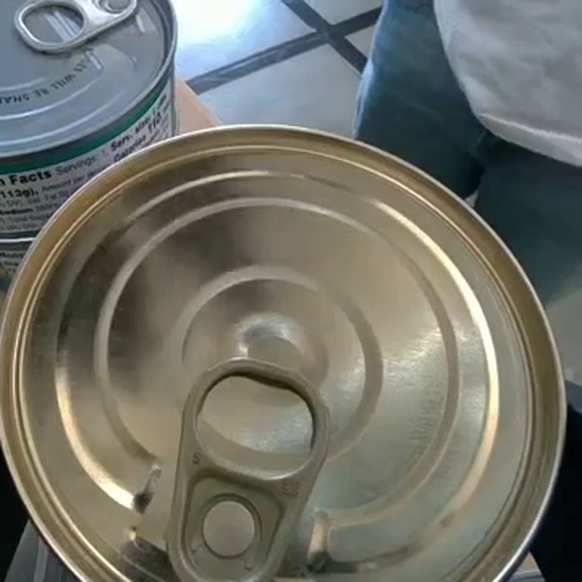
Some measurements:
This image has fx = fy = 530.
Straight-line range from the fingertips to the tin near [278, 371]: 1.2 inches.
